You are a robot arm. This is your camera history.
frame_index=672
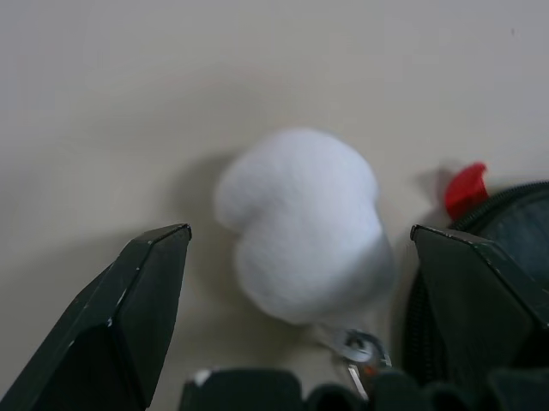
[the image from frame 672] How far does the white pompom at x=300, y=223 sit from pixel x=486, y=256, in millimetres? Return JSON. {"value_mm": 44}
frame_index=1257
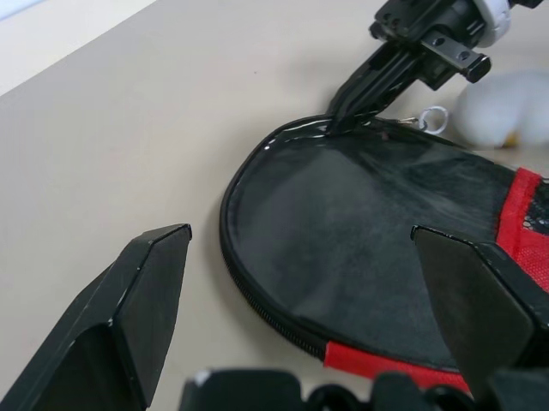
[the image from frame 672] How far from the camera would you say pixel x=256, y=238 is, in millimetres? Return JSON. {"value_mm": 96}
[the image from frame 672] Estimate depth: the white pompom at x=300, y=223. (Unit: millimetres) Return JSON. {"value_mm": 91}
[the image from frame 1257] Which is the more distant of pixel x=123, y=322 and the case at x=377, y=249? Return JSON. {"value": "case at x=377, y=249"}
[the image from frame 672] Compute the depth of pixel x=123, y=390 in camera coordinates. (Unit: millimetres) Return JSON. {"value_mm": 64}
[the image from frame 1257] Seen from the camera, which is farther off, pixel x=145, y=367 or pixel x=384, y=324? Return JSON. {"value": "pixel x=384, y=324"}
